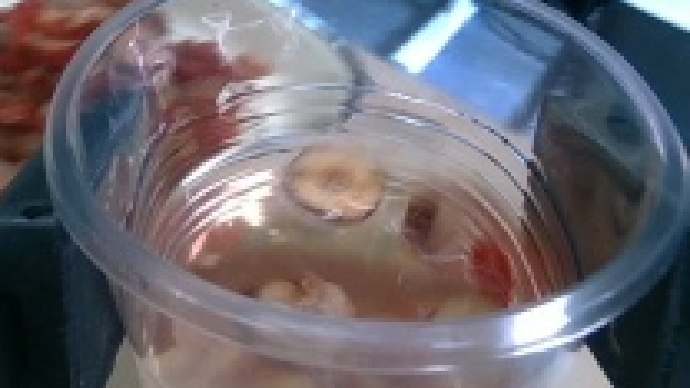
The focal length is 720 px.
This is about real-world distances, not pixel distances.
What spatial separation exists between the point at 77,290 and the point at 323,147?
0.071 meters

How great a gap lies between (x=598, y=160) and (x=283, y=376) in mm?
50

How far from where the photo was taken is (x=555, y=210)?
0.104m

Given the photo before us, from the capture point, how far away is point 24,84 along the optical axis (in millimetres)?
178

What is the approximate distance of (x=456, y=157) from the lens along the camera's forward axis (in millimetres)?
129

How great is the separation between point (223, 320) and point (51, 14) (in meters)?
0.140

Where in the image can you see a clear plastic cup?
[363,253]

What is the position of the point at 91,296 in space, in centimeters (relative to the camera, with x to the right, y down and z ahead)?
(-2.7, 1.1, 7.6)

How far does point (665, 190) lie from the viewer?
77 mm

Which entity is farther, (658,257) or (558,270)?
(558,270)

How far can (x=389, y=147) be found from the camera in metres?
0.136

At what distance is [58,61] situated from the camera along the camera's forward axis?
6.79 inches

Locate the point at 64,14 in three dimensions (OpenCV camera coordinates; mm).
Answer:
(-71, -45, 173)

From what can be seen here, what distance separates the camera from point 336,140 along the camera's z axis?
0.137 m

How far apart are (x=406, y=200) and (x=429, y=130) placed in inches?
0.58

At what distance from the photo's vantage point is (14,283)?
7.0cm
